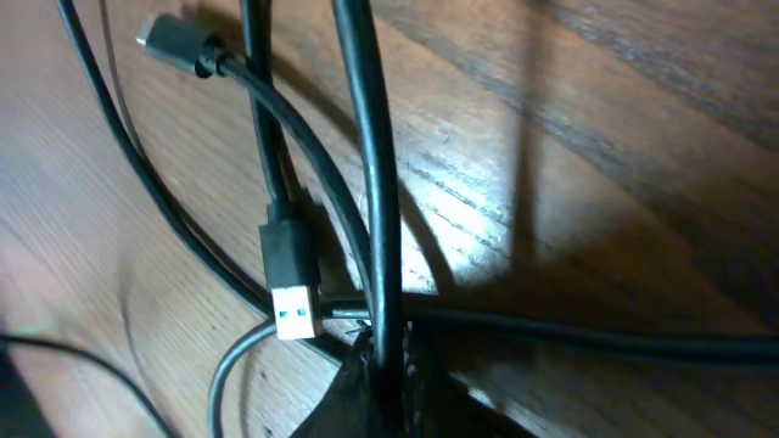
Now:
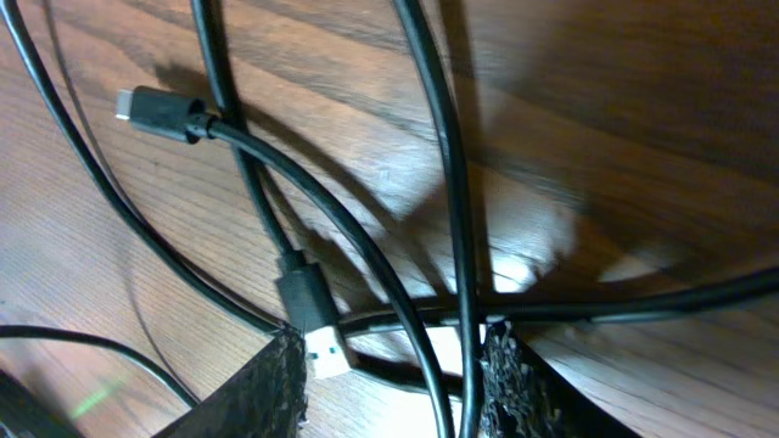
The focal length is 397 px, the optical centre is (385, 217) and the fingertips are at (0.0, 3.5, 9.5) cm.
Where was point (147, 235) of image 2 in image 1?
[143, 171]
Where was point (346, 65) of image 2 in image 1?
[440, 0]
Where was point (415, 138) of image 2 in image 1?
[498, 102]
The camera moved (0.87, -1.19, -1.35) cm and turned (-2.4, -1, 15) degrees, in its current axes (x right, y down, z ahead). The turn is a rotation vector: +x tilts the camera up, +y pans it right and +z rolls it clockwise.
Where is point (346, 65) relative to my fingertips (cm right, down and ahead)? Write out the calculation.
In image 1: (440, 0)
Lens distortion: small
Corrected for the turn = (440, 0) rotated by (2.4, 1, -15) degrees = (387, -30)
Parallax in y = -30 - 65 = -95 px
Pixels from centre = -30 - 217 = -247 px
Depth = (focal length * move down - pixels from centre * move ahead) / parallax = (397 * (-1.19) - (-247) * (-1.35)) / (-95) = (-472.43 - 333.45) / (-95) = -805.88 / (-95) = 8.5 cm
Right of the camera = (x - centre x) * depth / focal length = (346 - 385) * 8.5 / 397 = -0.8 cm
Down from the camera = (y - centre y) * depth / focal length = (65 - 217) * 8.5 / 397 = -3.3 cm
From the fingertips = (right, down, depth) - fingertips = (-0.8, -3.3, 8.5) - (0.0, 3.5, 9.5) = (-0.8, -6.8, -1.0) cm
Between the fingers? no
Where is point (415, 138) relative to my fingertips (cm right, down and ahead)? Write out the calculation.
In image 1: (498, 102)
Lens distortion: small
Corrected for the turn = (498, 102) rotated by (2.4, 1, -15) degrees = (471, 56)
Parallax in y = 56 - 138 = -82 px
Pixels from centre = 56 - 217 = -161 px
Depth = (focal length * move down - pixels from centre * move ahead) / parallax = (397 * (-1.19) - (-161) * (-1.35)) / (-82) = (-472.43 - 217.35) / (-82) = -689.78 / (-82) = 8.4 cm
Right of the camera = (x - centre x) * depth / focal length = (415 - 385) * 8.4 / 397 = 0.6 cm
Down from the camera = (y - centre y) * depth / focal length = (138 - 217) * 8.4 / 397 = -1.7 cm
From the fingertips = (right, down, depth) - fingertips = (0.6, -1.7, 8.4) - (0.0, 3.5, 9.5) = (0.6, -5.2, -1.1) cm
Between the fingers? no
